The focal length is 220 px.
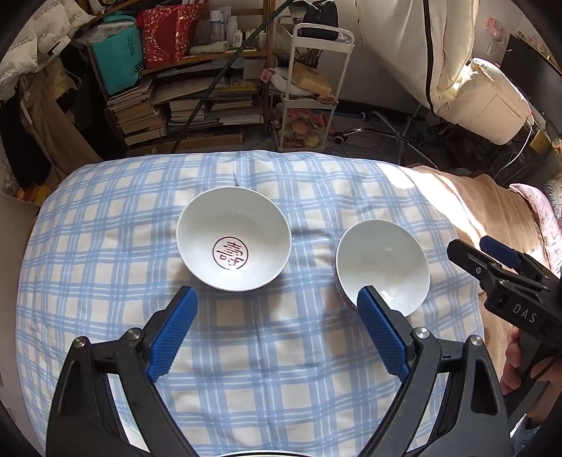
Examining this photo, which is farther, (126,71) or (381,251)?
(126,71)

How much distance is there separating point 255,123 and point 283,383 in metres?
0.972

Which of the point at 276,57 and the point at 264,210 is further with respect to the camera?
the point at 276,57

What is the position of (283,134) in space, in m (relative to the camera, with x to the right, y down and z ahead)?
(0.023, -0.358, 0.770)

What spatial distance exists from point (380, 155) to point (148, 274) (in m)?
1.108

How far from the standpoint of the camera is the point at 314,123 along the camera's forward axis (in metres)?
0.905

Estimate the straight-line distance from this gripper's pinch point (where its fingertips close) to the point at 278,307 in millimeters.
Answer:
97

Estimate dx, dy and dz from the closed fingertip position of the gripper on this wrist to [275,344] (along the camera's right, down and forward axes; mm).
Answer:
(-2, 82, 67)

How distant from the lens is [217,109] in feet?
2.651

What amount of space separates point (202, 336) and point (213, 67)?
865 millimetres

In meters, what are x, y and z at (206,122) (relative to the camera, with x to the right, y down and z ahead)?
(-0.310, -0.458, 0.824)

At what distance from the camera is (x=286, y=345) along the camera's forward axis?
0.197 m

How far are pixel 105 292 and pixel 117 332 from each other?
0.055m

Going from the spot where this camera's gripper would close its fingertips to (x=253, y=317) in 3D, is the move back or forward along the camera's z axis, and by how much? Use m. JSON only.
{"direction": "forward", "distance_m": 0.079}

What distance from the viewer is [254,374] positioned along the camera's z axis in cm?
18.3

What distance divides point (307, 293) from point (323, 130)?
0.878 metres

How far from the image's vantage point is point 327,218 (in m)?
0.271

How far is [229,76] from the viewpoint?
73.1 cm

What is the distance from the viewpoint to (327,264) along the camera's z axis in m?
0.241

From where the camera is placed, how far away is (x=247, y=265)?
236 mm

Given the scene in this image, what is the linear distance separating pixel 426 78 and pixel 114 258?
78.9 cm

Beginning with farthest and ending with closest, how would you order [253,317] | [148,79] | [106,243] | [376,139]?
1. [376,139]
2. [148,79]
3. [106,243]
4. [253,317]

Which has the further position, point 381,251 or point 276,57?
point 276,57

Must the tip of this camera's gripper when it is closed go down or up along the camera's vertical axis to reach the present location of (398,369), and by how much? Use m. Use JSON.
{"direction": "down", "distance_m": 0.019}

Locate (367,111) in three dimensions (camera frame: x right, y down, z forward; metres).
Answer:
(0.557, -0.723, 1.121)

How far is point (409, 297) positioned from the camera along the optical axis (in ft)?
0.643

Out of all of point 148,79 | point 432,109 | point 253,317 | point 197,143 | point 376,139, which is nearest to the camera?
point 253,317
